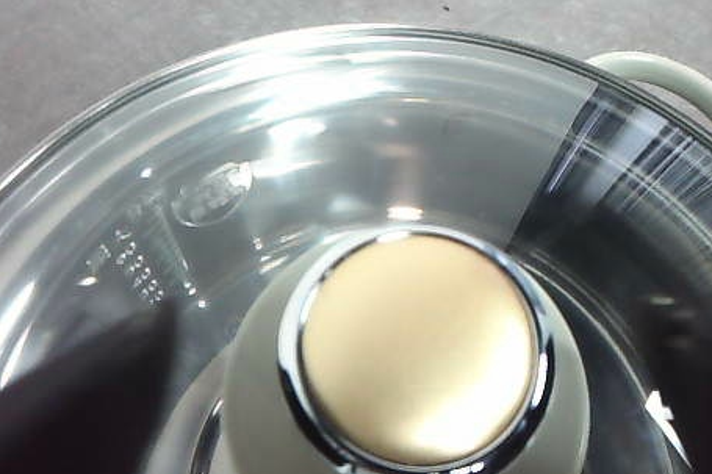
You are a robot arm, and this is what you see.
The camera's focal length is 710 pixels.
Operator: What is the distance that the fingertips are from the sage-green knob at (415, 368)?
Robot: 0.017 m
